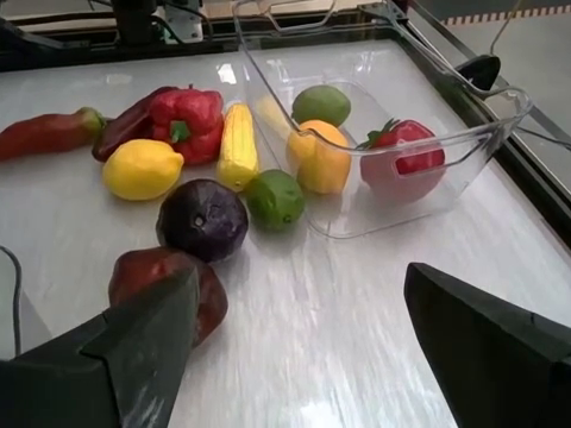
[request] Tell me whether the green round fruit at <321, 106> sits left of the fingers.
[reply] No
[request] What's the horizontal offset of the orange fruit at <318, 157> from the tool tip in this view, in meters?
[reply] 0.032 m right
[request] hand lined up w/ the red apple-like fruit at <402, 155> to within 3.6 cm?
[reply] No
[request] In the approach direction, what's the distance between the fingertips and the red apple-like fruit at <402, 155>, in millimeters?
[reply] 165 mm
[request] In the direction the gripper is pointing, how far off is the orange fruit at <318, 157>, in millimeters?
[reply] 209 mm
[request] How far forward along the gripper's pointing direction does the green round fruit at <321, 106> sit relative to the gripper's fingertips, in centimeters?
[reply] 31.5 cm
